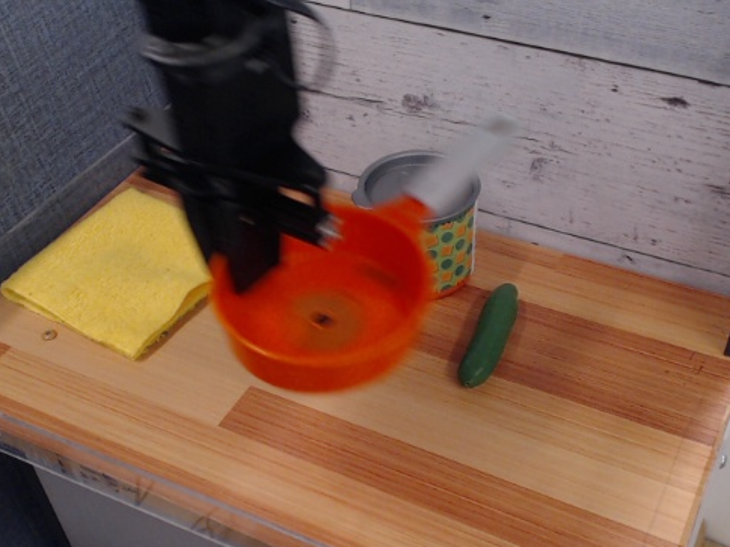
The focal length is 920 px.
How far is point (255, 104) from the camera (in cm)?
34.6
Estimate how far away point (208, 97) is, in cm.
32.8
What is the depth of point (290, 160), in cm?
34.6
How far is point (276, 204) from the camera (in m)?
0.358
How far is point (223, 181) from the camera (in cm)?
37.3
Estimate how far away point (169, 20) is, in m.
0.315
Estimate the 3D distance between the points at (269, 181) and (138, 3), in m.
0.077
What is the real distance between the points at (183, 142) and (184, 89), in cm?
2.6
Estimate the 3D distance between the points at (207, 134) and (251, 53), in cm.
3.4
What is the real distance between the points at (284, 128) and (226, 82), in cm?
3.9
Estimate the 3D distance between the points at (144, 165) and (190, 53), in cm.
8.8
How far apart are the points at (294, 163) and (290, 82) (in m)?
0.037
